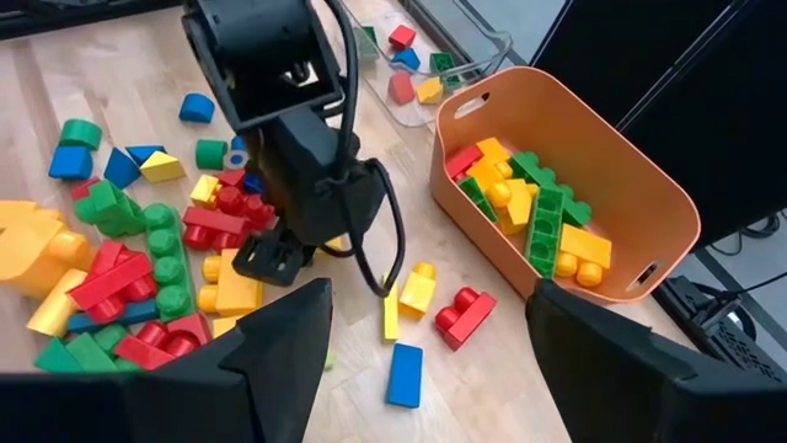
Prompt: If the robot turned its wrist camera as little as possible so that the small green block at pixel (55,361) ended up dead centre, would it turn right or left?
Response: left

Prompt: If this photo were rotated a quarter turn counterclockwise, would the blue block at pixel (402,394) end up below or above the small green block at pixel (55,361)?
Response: above

